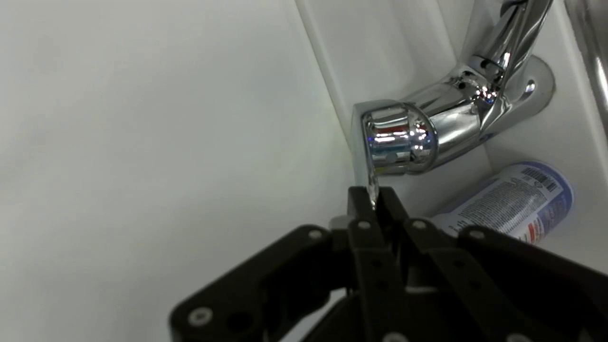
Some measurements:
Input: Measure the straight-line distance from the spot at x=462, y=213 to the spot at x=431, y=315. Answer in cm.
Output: 19.9 centimetres.
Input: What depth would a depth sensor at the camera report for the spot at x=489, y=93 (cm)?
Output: 24.7 centimetres.
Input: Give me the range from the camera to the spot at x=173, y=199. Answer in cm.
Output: 23.2 centimetres.
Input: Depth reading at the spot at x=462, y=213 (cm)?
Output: 26.5 centimetres.
